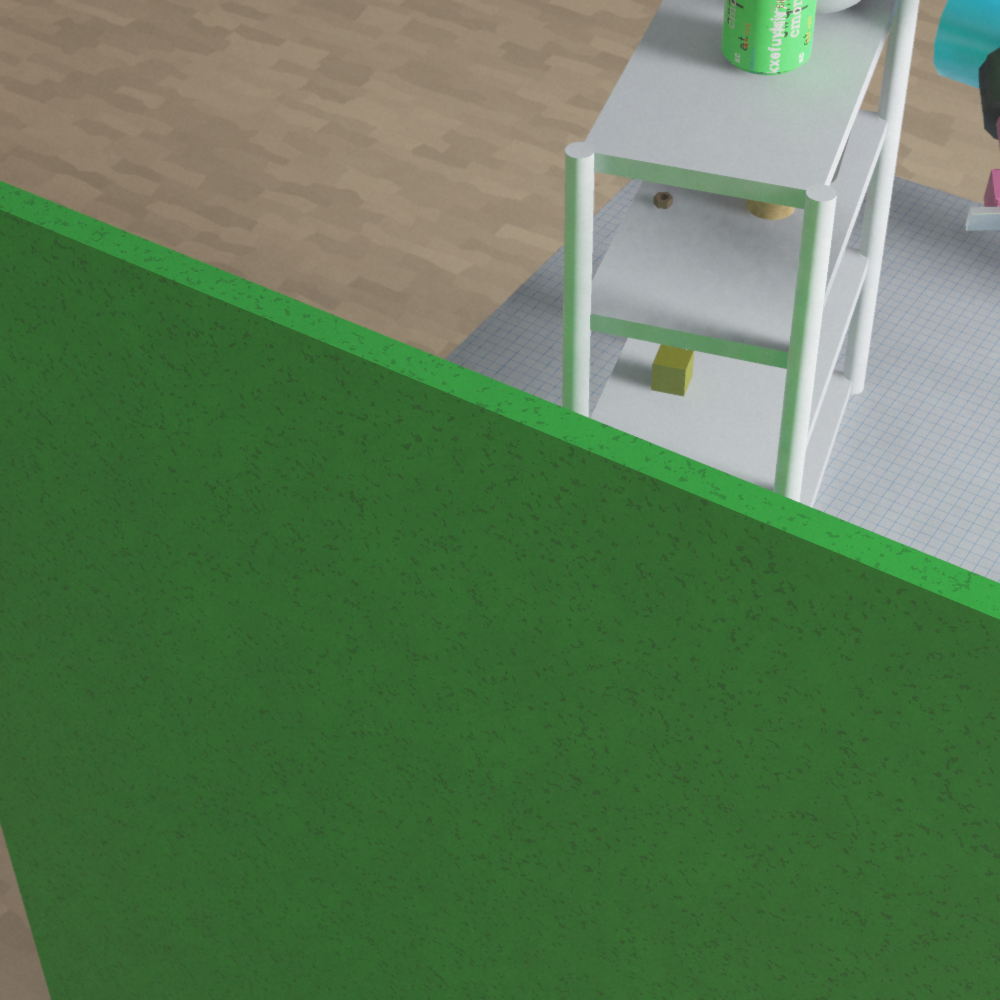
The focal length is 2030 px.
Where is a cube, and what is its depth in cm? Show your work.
Location: (672, 370)
Endpoints: (652, 366), (692, 374)
Size in the image = √((692 - 652)² + (374 - 366)²) = 41 px
True size ≈ 3.1 cm
Depth = focal length · true size / size in the image = 2030 · 3.1 / 41 = 153.5 cm
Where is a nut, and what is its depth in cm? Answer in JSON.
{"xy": [663, 200], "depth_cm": 155.2}
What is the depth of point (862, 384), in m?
1.835
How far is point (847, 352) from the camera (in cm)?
181.3
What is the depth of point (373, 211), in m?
3.365
